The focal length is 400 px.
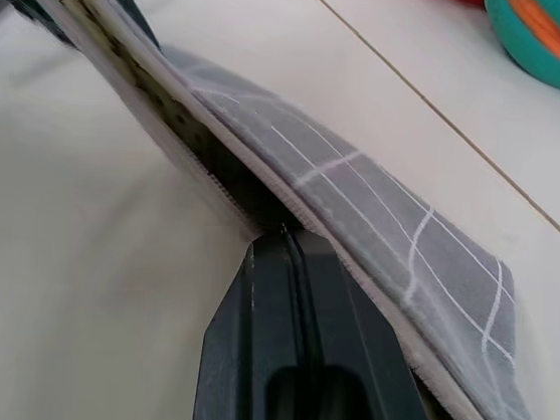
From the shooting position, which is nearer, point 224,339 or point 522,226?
point 224,339

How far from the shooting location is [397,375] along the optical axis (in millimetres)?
59

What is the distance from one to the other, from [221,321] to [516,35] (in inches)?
15.19

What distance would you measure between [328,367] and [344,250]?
1.21 inches

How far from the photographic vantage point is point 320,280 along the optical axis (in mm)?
69

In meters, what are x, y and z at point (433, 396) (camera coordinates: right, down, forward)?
(0.029, 0.035, 0.076)

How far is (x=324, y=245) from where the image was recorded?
7.7cm

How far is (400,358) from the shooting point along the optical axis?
6.2cm

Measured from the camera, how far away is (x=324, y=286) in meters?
0.07

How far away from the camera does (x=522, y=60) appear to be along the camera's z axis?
0.35m

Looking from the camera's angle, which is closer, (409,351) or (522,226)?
(409,351)

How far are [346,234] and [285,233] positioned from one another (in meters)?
0.01

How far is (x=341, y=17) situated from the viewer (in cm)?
35.0

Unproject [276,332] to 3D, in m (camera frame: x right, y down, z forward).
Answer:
(0.000, 0.019, 0.061)

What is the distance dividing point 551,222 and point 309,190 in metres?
0.20

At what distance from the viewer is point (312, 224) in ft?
0.28

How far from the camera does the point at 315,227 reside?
0.09m

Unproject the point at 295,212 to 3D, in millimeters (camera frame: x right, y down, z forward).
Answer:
(3, 1, 85)
